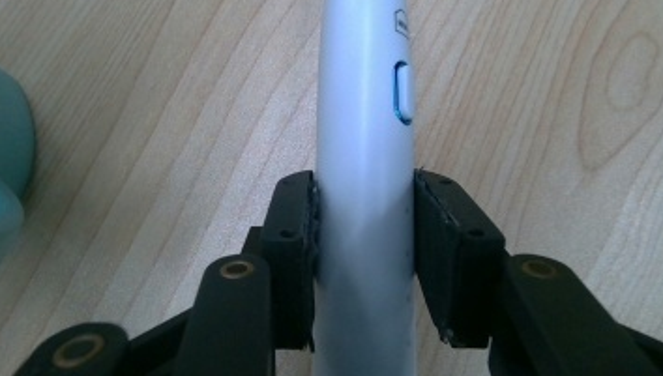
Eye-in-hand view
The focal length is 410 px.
Looking through the camera, the toothbrush at pixel (364, 173) is about 0.088 meters away.
Looking through the camera, the spot at (163, 10) is about 0.122 meters away.
Looking through the camera, the spot at (190, 150) is about 0.118 meters away.
Looking through the camera, the spot at (85, 51) is about 0.121 meters away.
Looking through the camera, the spot at (88, 356) is about 0.055 meters away.
Looking through the camera, the spot at (339, 70) is about 0.091 meters away.
The 3D distance between the spot at (190, 150) and the toothbrush at pixel (364, 173) comes to 0.058 meters.
In this image, the depth of the spot at (17, 165) is roughly 0.110 meters.
